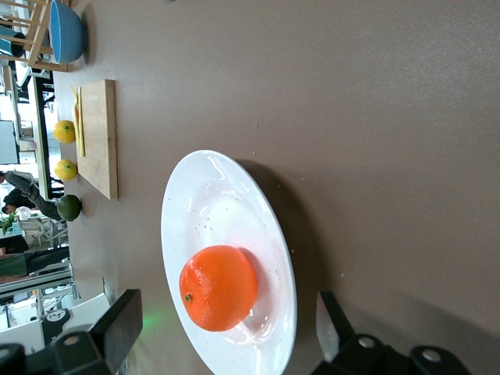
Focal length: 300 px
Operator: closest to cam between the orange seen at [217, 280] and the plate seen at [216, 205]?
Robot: Looks like the orange.
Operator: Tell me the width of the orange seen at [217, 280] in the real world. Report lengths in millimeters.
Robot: Around 67 millimeters across.
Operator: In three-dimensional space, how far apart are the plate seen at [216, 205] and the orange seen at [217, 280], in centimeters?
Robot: Roughly 9.2 centimeters in a straight line.
